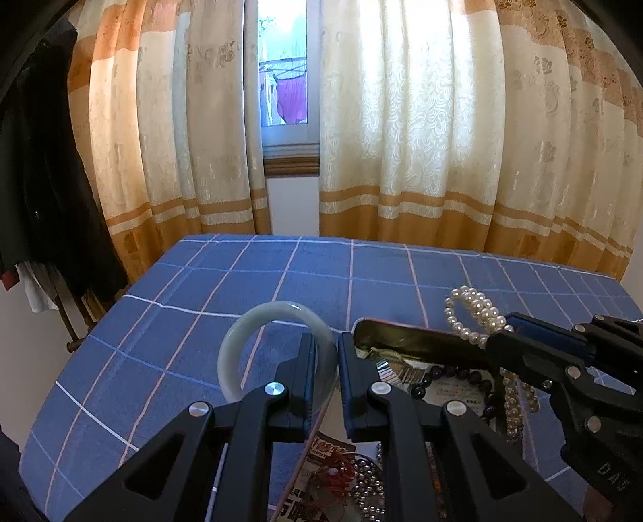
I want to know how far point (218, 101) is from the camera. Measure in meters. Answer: Roughly 0.513 m
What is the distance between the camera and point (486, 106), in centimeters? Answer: Roughly 49.6 cm
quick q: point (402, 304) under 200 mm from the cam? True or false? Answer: False
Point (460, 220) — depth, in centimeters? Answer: Roughly 72.3 cm
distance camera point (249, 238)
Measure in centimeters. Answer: Roughly 43.8 cm
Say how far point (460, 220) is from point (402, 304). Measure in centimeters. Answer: Roughly 60.1 cm
